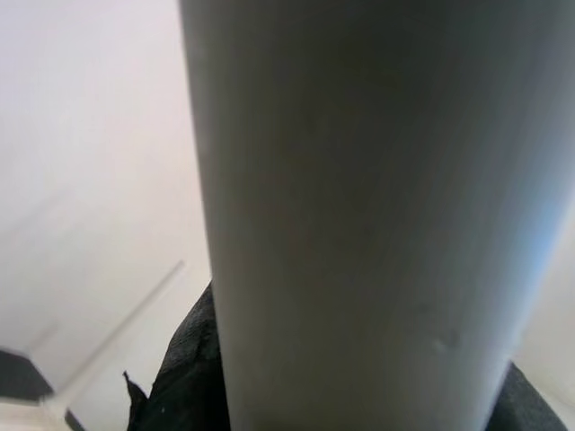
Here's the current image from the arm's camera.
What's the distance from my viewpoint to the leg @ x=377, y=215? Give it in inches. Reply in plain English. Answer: In this image, the depth of the leg @ x=377, y=215 is roughly 2.0 inches.
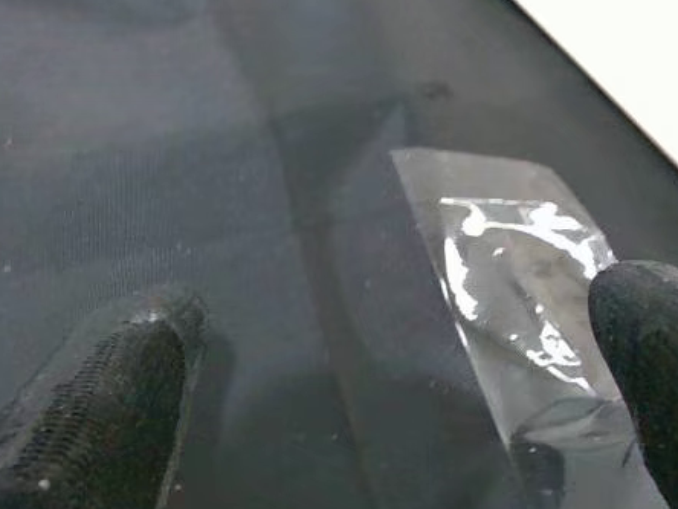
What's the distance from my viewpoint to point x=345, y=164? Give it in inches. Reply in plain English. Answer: In this image, the depth of point x=345, y=164 is roughly 7.9 inches.
